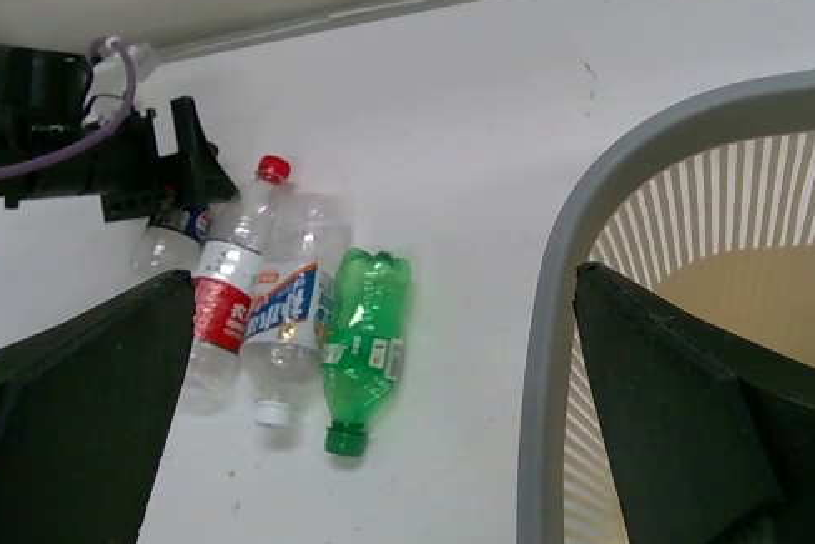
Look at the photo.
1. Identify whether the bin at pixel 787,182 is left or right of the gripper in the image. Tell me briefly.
Easy: right.
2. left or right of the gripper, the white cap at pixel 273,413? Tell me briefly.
From what I can see, left.
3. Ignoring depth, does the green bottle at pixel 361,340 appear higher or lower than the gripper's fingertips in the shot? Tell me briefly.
The green bottle at pixel 361,340 is lower in the shot.
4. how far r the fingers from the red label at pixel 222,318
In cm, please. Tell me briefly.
roughly 44.4 centimetres
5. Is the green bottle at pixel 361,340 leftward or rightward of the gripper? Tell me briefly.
From what I can see, left.
